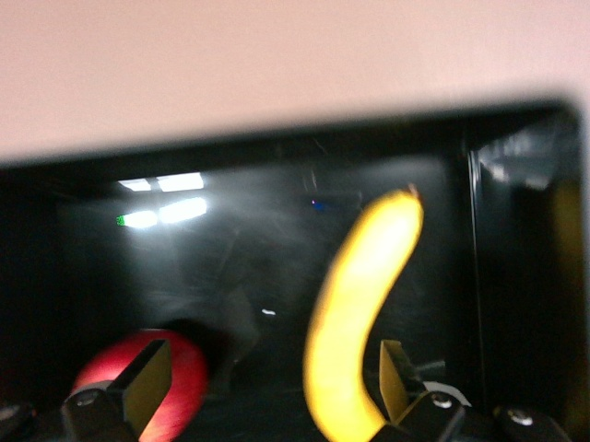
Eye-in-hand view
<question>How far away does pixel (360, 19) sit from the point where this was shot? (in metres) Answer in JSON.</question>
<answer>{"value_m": 0.248}</answer>
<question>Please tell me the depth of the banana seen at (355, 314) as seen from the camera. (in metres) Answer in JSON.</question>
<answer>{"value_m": 0.222}</answer>
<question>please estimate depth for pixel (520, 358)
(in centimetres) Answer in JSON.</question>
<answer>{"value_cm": 21.9}</answer>
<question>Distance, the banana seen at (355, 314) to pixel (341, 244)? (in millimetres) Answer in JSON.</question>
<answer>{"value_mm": 58}</answer>
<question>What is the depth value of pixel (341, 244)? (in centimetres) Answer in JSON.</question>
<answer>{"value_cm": 26.2}</answer>
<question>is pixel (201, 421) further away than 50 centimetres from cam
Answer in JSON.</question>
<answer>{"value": false}</answer>
